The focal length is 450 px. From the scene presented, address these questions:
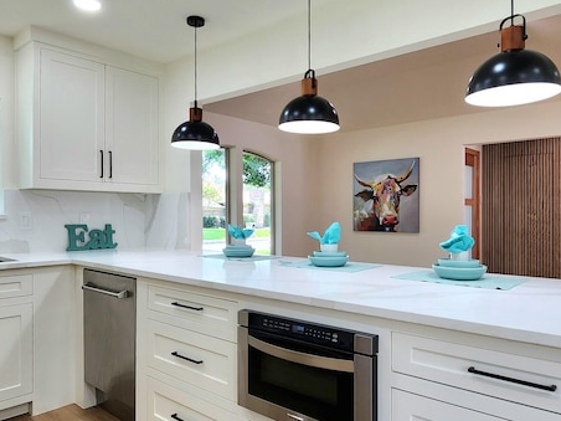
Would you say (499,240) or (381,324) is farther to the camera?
(499,240)

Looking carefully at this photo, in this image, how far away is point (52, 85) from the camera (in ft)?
10.5

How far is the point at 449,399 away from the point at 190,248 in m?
2.72

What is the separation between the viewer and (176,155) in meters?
3.71

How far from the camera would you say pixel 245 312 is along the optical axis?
1840 millimetres

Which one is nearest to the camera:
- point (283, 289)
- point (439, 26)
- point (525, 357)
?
point (525, 357)

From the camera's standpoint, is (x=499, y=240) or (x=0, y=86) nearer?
(x=0, y=86)

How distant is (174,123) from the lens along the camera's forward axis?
3.73 m

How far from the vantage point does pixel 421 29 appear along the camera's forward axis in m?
2.21

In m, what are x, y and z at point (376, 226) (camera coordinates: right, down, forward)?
(1.34, 0.23, 6.31)

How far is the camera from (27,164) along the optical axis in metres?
3.15

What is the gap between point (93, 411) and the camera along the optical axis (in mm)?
2832

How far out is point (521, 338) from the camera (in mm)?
1136

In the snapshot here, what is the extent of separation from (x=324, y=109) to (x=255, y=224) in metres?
3.94

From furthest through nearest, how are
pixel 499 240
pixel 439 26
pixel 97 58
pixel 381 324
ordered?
pixel 499 240, pixel 97 58, pixel 439 26, pixel 381 324

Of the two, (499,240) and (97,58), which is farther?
(499,240)

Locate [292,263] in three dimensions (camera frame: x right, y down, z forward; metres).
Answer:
(0.07, 0.31, 2.64)

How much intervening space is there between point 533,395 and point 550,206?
5.93 m

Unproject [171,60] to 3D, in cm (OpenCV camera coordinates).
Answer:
(-87, -120, 374)

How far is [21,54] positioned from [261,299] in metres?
2.66

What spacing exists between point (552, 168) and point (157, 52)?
544cm

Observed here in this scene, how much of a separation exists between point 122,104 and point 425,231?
3983 mm

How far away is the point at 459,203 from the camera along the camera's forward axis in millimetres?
5584
